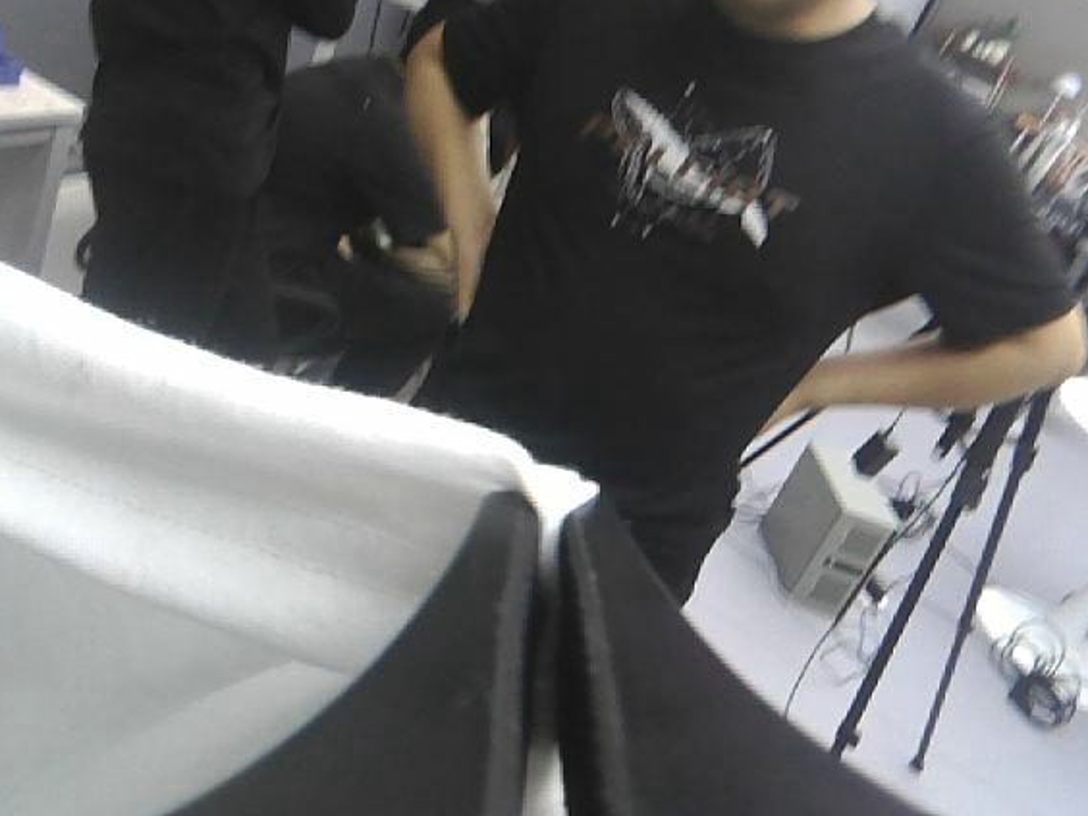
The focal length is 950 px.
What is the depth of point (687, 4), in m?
0.751
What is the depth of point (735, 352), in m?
0.828
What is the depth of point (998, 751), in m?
2.337
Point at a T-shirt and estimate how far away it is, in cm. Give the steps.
Pixel: (728, 193)
Edges: (475, 304), (939, 77)
Apparent size = √((939 - 475)² + (304 - 77)²) = 517 px
Real size ≈ 45.5 cm
Distance from the camera = focal length · real size / apparent size = 950 · 45.5 / 517 = 83.6 cm
